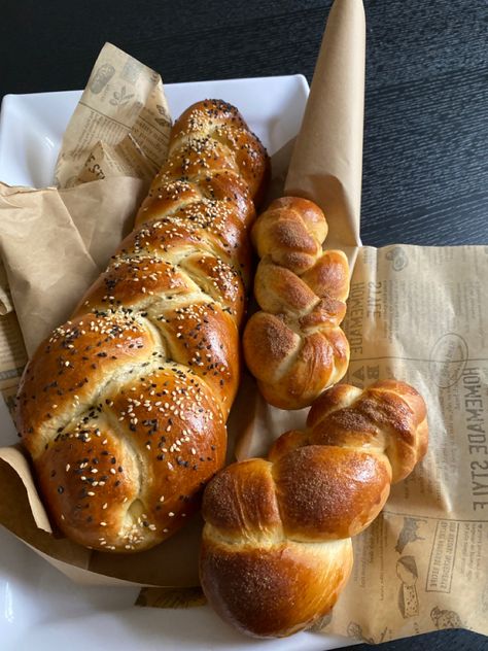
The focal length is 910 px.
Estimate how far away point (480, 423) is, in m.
0.566
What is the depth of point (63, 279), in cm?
62.3
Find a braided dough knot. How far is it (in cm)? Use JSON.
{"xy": [295, 306], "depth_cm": 58.6}
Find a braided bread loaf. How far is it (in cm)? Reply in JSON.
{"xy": [152, 350], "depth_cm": 56.2}
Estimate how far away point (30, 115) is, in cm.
71.0
